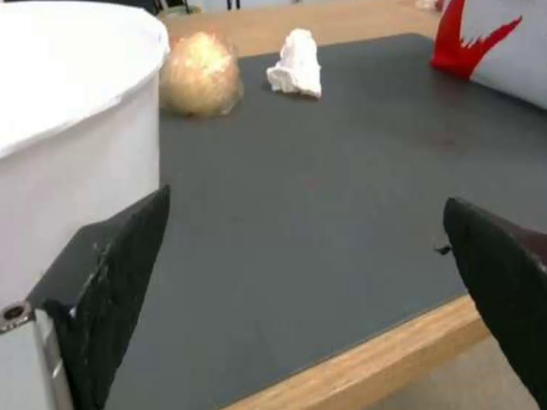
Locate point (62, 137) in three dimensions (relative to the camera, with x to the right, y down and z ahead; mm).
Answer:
(-89, -21, 152)

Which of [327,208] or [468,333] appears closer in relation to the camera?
[468,333]

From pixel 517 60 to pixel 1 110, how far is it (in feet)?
1.594

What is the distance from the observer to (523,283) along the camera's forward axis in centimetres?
8.6

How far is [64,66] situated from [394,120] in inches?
12.01

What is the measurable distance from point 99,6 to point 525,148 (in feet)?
1.249

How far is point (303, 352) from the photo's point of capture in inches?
7.30

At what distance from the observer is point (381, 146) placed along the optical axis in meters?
0.334

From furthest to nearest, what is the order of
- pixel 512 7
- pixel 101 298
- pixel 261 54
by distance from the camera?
1. pixel 261 54
2. pixel 512 7
3. pixel 101 298

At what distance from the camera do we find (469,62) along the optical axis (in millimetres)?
433

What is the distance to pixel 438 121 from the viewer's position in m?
0.373

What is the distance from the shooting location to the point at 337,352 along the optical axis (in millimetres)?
186

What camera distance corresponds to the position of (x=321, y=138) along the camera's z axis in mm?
344

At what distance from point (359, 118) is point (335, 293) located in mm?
200

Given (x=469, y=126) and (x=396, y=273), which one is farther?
(x=469, y=126)

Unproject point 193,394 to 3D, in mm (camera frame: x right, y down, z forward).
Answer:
(-38, 68, 170)

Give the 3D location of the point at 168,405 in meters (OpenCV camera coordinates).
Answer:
(-0.049, 0.070, 0.167)

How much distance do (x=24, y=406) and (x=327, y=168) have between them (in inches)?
10.47

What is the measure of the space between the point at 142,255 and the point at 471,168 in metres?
0.292

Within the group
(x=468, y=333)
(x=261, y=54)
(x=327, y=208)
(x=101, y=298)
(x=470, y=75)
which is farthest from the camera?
(x=261, y=54)

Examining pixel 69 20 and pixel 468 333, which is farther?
pixel 69 20

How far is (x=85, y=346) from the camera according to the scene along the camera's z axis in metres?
0.080

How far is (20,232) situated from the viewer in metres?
0.156
